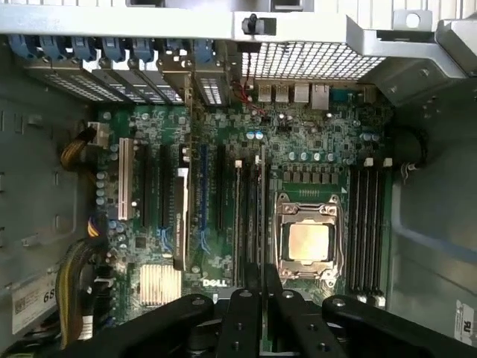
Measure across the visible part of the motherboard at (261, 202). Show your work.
True span ≈ 30.9 cm
Edge pixels: (107, 216), (390, 191)
Span in pixels = √((390 − 107)² + (216 − 191)²) = 284 px
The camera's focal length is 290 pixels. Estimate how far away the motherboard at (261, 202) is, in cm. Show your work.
Distance = focal length × true span ÷ span in pixels = 290 × 30.9 ÷ 284 = 31.6 cm
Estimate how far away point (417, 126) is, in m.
0.278
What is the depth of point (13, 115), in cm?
20.9
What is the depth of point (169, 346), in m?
0.089
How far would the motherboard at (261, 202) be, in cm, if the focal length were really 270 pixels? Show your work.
Distance = focal length × true span ÷ span in pixels = 270 × 30.9 ÷ 284 = 29.4 cm
